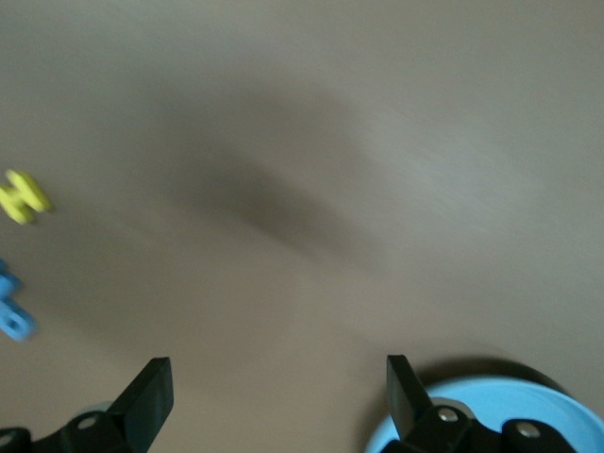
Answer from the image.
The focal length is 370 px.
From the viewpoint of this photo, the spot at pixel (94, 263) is 0.30 m away.
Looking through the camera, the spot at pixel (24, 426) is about 0.35 m away.
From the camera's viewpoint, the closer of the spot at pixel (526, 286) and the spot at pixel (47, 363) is the spot at pixel (526, 286).
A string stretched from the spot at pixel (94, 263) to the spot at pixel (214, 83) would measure 0.18 m.
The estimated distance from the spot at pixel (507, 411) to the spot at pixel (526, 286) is 0.11 m.
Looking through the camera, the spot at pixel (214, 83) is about 0.26 m away.
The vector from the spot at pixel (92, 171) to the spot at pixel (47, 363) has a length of 0.19 m.
